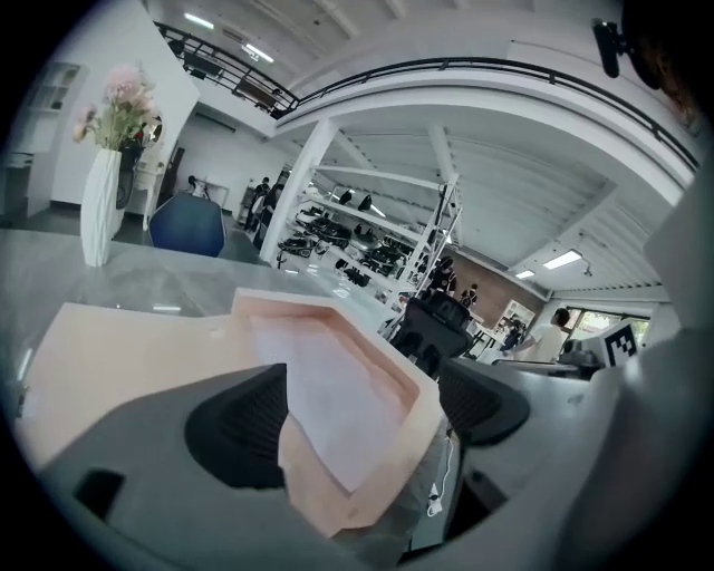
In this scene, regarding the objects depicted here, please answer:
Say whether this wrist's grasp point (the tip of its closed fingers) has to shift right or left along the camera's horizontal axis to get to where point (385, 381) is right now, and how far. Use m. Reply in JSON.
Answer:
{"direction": "right", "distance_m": 0.032}

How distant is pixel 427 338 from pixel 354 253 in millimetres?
917

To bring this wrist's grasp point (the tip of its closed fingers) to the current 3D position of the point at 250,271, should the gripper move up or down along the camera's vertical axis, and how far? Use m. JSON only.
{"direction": "up", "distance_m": 0.084}

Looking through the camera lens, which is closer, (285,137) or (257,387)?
(257,387)

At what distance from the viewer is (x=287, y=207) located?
216.3cm

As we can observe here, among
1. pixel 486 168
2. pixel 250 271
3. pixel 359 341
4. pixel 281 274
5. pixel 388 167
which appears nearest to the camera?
pixel 359 341

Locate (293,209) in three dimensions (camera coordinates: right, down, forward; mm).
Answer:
(-975, -1059, 2235)

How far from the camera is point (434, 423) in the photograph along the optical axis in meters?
0.165

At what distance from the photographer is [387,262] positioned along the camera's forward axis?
1403 millimetres

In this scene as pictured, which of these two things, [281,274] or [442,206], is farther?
[442,206]

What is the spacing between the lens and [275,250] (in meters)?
2.326

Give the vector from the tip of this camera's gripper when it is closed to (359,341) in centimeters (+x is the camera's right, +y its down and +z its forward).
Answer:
(-1.1, 5.9, 19.6)

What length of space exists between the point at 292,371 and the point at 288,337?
3.00 inches

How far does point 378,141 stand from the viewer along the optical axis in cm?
238.6

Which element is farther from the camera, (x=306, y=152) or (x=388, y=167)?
(x=388, y=167)

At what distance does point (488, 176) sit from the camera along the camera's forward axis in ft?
6.012

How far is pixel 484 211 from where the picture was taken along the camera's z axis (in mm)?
2739

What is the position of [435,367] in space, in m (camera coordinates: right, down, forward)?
(0.540, 0.623, 1.090)

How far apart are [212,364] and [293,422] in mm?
126

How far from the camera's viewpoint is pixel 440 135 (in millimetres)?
1515

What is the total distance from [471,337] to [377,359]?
0.943 metres

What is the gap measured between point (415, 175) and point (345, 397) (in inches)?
148.73

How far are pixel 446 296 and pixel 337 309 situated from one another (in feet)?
2.962

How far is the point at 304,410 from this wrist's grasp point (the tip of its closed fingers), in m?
0.133

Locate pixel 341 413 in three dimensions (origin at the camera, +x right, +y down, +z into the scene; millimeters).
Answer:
(-24, 165, 179)

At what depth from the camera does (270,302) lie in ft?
0.894

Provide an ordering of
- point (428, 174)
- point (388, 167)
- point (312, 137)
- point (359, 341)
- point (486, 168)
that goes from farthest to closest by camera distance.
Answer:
point (388, 167) > point (428, 174) > point (312, 137) > point (486, 168) > point (359, 341)
